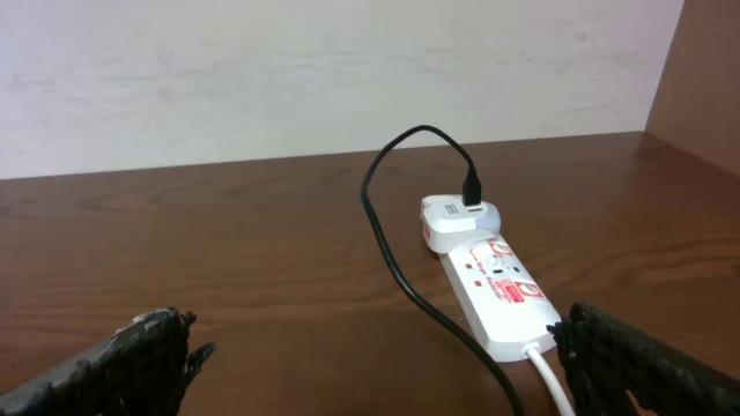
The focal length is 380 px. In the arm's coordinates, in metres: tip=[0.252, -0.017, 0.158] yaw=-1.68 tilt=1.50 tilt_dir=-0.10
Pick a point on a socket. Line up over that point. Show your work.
Socket: pixel (497, 290)
Where the gripper would land: below the picture
Gap right in the picture: about 0.094 m
Gap up in the picture: about 0.161 m
Picture right, in the arm's axes = (cos(yaw), sin(yaw)) = (cos(-1.68), sin(-1.68)) = (-0.109, -0.994)
Picture up, in the arm's axes = (-sin(yaw), cos(yaw)) = (0.994, -0.109)
Move = gap right * picture right + gap up * picture up = 0.094 * (-0.109, -0.994) + 0.161 * (0.994, -0.109) = (0.150, -0.111) m
New position = tip + move = (0.252, -0.017) + (0.150, -0.111) = (0.402, -0.128) m
Length of the move = sqrt(0.150^2 + (-0.111)^2) = 0.187 m
Lined up before moving (within 0.02 m)? 0.187 >= 0.02, so no
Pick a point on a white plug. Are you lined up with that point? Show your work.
White plug: pixel (457, 220)
Where the gripper would land: below the picture
Gap right in the picture: about 0.074 m
Gap up in the picture: about 0.225 m
Picture right, in the arm's axes = (cos(yaw), sin(yaw)) = (cos(-1.68), sin(-1.68)) = (-0.109, -0.994)
Picture up, in the arm's axes = (-sin(yaw), cos(yaw)) = (0.994, -0.109)
Move = gap right * picture right + gap up * picture up = 0.074 * (-0.109, -0.994) + 0.225 * (0.994, -0.109) = (0.216, -0.098) m
New position = tip + move = (0.252, -0.017) + (0.216, -0.098) = (0.468, -0.115) m
Length of the move = sqrt(0.216^2 + (-0.098)^2) = 0.237 m
Lined up (within 0.02 m)? 0.237 >= 0.02, so no
